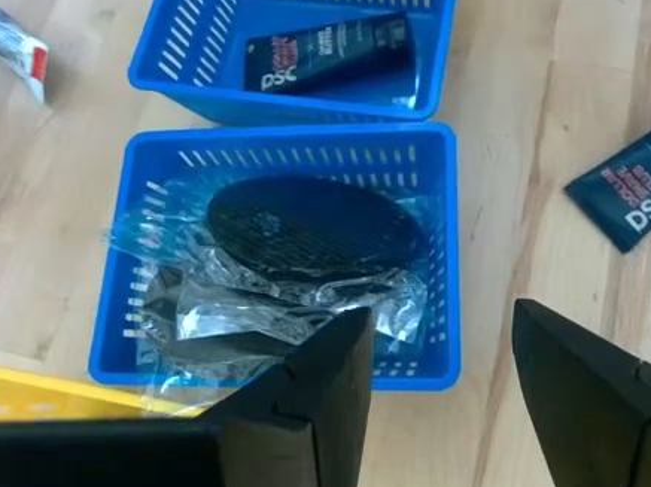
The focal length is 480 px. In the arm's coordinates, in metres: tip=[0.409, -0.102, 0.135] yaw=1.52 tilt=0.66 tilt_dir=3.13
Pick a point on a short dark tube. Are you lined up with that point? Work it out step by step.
Short dark tube: at (325, 51)
Spot straight below the gripper: (428, 348)
Gap right in the picture: about -0.053 m
Gap up in the picture: about 0.163 m
Picture right, in the arm's axes = (cos(yaw), sin(yaw)) = (cos(1.52), sin(1.52)) = (0.051, 0.999)
Picture up, in the arm's axes = (-sin(yaw), cos(yaw)) = (-0.999, 0.051)
Move = gap right * picture right + gap up * picture up = -0.053 * (0.051, 0.999) + 0.163 * (-0.999, 0.051) = (-0.166, -0.045) m
Goal = tip + move = (0.409, -0.102) + (-0.166, -0.045) = (0.243, -0.147) m
Distance to move = sqrt((-0.166)^2 + (-0.045)^2) = 0.172 m
Lined up (within 0.02 m)? 0.172 >= 0.02, so no
